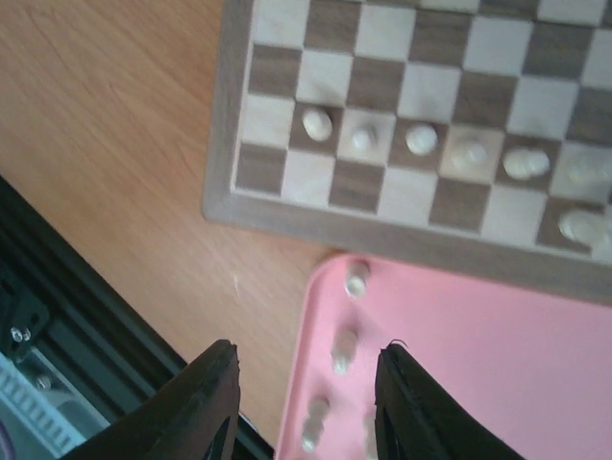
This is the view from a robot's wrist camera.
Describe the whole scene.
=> A checkered board with a row of small whitish pieces on it sits on a brown wood-look surface. Below it is a pink tray or mat holding more pale pieces, and two dark gripper fingers reach in from the bottom. Some dark equipment can be seen at the lower left.
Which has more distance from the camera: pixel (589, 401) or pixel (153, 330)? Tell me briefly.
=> Pixel (153, 330) is further.
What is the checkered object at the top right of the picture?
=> A chessboard
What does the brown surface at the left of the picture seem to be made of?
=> Wood
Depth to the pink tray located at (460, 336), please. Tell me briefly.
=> 25.4 centimetres, roughly.
